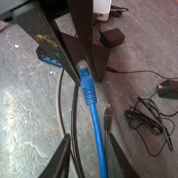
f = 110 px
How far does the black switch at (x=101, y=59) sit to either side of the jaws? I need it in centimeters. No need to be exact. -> Probably 3 centimeters to the right.
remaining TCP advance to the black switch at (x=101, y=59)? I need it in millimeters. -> 152 millimeters in the pointing direction.
